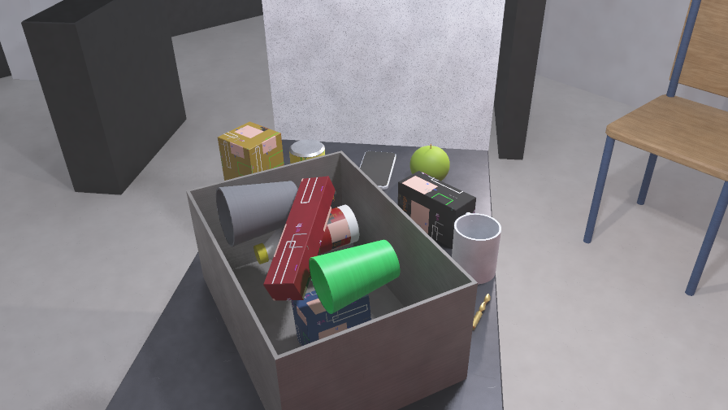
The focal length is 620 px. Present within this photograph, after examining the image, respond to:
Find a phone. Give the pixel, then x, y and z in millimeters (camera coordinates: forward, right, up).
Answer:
(379, 167), at (1307, 32, 80)

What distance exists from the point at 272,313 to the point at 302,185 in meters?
0.203

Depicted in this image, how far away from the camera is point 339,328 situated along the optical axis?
0.856m

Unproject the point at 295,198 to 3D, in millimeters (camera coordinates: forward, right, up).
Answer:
(900, -100, 10)

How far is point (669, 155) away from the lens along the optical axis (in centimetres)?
188.5

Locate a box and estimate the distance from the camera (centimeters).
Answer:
(301, 239), 83.4 centimeters

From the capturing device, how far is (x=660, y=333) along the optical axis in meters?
1.880

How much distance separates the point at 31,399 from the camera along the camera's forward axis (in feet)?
5.578

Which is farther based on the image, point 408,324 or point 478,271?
point 478,271

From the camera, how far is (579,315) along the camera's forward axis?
1949mm

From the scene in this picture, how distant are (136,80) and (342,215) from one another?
198.1cm

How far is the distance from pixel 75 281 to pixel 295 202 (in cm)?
153.6

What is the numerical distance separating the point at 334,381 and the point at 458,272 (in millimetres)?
203

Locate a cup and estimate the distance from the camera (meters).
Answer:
(353,273), 0.776 meters

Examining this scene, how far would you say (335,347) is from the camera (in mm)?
685

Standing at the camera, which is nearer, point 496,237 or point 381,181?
point 496,237

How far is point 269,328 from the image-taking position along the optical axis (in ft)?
3.026

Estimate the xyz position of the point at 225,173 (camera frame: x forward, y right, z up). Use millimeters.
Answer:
(1072, -240, 54)

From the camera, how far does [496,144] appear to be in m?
2.904
